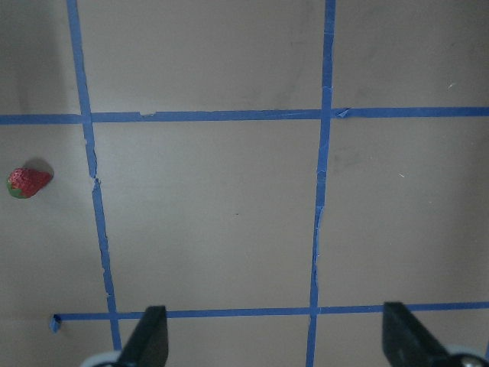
Relative to the jaws, the side-to-side position of the strawberry at (26, 181) is 231 millimeters left.
From the wrist cam's viewpoint, getting the tool on the strawberry at (26, 181) means going up.
